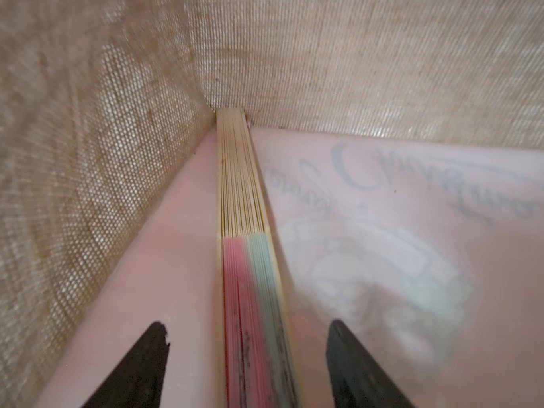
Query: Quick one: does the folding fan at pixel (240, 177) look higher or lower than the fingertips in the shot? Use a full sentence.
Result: In the shot, the folding fan at pixel (240, 177) appears higher than the fingertips.
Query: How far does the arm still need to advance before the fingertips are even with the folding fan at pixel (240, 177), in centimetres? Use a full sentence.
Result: Projected onto the approach axis, the distance from the fingertips to the folding fan at pixel (240, 177) comes to 9.2 cm.
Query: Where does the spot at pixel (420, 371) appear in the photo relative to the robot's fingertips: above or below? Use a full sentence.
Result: The spot at pixel (420, 371) appears below the robot's fingertips in the photo.
